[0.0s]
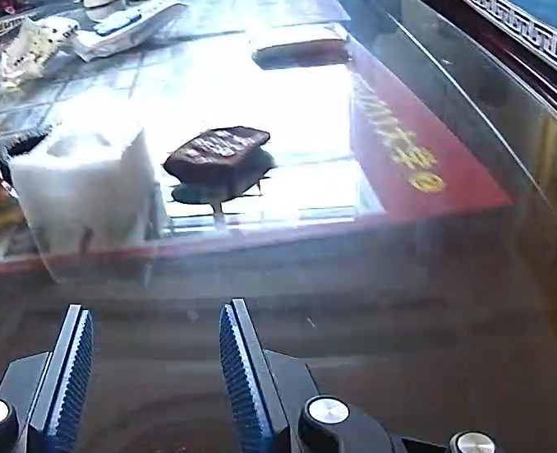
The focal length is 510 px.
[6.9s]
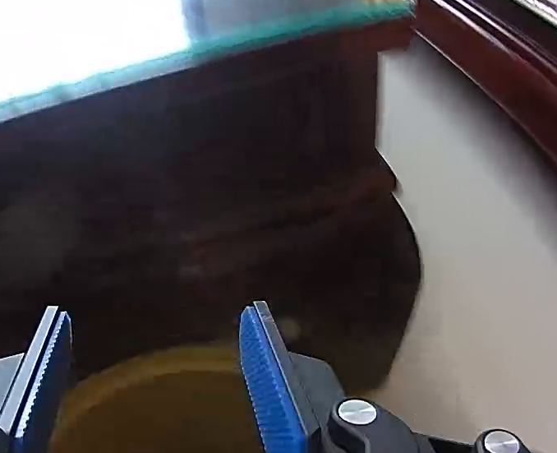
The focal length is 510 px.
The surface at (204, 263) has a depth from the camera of three hundred sixty-one millimetres.
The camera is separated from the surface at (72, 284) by three hundred forty-three millimetres.
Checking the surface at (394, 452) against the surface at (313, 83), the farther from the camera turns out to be the surface at (313, 83).
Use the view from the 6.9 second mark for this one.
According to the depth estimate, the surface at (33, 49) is two hundred sixty-seven millimetres from the camera.
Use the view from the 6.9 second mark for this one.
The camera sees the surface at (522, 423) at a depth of five hundred eighty-nine millimetres.
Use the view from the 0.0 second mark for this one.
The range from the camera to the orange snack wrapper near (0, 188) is three hundred fifty-three millimetres.
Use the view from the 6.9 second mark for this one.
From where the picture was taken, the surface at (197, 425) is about four hundred sixty-four millimetres away.
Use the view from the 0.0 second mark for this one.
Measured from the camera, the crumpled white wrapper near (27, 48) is six hundred fifty-six millimetres away.
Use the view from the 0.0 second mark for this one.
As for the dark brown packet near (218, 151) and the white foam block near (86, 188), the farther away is the dark brown packet.
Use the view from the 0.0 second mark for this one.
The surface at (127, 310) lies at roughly two hundred seventy-eight millimetres from the camera.
